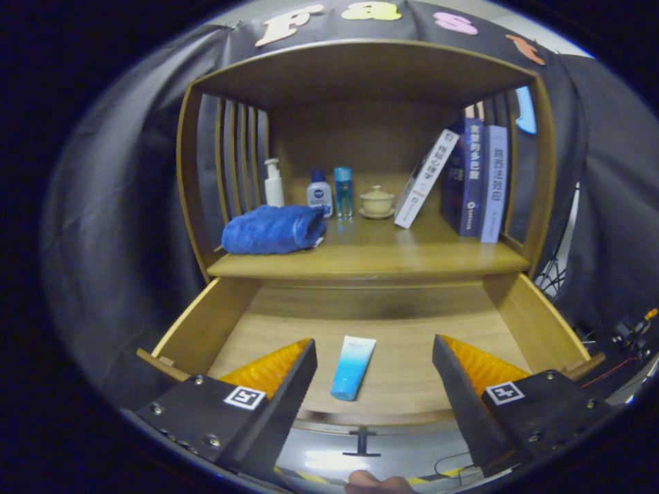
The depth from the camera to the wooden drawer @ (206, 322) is 0.296 m.
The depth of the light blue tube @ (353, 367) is 0.250 m.
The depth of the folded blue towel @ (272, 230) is 0.353 m.
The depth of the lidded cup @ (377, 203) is 0.490 m.
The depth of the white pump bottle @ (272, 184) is 0.507 m.
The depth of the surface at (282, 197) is 0.535 m.
